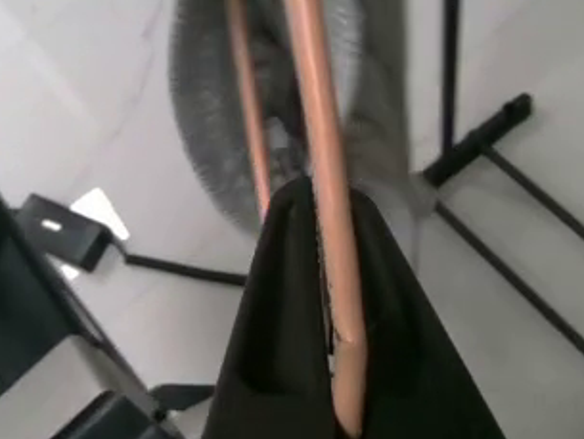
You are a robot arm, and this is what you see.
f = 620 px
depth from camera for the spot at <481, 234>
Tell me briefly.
1097 mm or so.
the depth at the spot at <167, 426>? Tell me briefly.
I'd say 421 mm.
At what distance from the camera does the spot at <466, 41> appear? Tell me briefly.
Roughly 1278 mm from the viewpoint.
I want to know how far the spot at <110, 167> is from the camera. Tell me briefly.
Looks like 1321 mm.
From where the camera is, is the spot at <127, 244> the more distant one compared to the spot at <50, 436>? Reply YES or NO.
YES.
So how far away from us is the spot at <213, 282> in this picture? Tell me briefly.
The spot at <213, 282> sits about 1159 mm away.
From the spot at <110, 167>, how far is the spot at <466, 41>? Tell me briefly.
Around 792 mm.
